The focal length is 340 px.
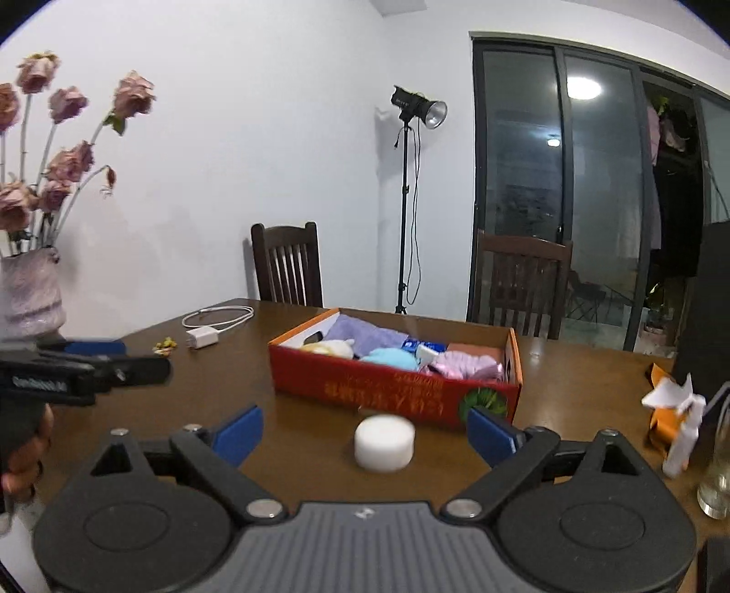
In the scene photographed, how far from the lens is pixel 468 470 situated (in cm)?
31.5

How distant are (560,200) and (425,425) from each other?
1976 mm

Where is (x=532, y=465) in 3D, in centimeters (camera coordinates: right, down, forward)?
(4.0, 3.3, 7.0)

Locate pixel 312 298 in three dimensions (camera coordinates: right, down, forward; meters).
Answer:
(-0.220, -0.127, 1.364)

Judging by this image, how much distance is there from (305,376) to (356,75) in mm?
1791

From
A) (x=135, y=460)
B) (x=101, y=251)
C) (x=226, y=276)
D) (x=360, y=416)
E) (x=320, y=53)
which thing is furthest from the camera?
(x=320, y=53)

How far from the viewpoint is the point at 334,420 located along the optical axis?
40.4cm

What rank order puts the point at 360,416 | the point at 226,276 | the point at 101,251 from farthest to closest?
1. the point at 226,276
2. the point at 101,251
3. the point at 360,416

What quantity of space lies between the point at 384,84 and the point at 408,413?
85.44 inches

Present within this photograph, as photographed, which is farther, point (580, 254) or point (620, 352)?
point (580, 254)

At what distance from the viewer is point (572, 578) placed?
3.4 centimetres

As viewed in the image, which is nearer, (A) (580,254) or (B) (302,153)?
(B) (302,153)

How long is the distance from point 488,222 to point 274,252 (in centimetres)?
143.5

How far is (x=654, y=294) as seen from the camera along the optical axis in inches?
71.31

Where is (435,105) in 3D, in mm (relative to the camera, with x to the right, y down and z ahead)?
(362, -1188, 1484)

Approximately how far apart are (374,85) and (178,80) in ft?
4.883

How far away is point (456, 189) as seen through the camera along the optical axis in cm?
184.8

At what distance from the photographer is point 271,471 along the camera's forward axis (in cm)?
30.8

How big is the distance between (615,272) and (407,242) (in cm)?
137.7

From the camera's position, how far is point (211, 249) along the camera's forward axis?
2.947 ft

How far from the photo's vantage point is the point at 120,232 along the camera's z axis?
0.605m

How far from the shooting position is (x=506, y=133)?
1.733 m
